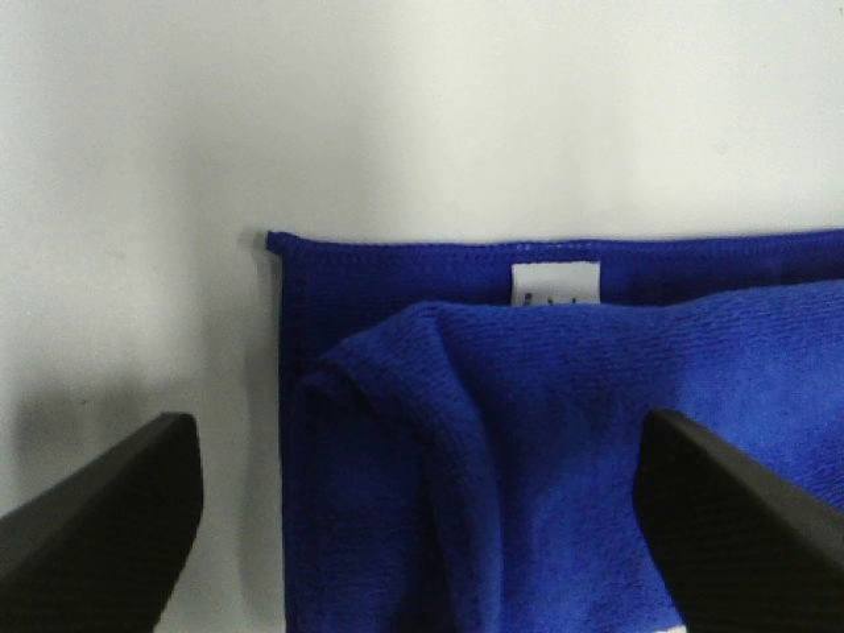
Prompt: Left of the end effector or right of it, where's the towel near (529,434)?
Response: right

